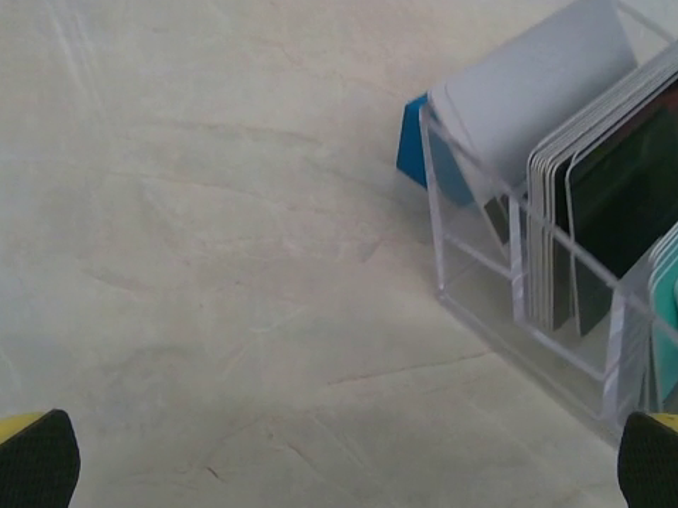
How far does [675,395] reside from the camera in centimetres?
13.7

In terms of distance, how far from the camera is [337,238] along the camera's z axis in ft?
0.667

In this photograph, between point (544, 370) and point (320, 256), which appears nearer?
point (544, 370)

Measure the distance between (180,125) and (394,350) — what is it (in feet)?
0.452

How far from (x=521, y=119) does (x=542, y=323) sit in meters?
0.058

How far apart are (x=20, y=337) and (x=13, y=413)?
2.6 centimetres

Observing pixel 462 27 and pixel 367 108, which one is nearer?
pixel 367 108

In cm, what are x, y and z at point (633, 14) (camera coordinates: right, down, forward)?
(16.7, -13.6, 30.7)

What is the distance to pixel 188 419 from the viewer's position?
16.1cm

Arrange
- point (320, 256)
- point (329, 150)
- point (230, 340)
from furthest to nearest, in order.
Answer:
point (329, 150), point (320, 256), point (230, 340)

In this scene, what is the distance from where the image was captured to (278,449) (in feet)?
0.513

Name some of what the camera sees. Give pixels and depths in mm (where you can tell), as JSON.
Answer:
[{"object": "clear box", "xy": [464, 248]}, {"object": "credit cards", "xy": [641, 191], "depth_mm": 155}]

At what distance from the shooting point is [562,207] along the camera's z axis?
136 mm

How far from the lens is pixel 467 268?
0.193 m

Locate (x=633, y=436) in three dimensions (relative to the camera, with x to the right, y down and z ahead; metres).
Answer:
(0.048, 0.030, 0.090)

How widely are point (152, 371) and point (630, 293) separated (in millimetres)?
134

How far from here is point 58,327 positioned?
0.586 ft

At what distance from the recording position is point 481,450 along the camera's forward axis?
0.516ft
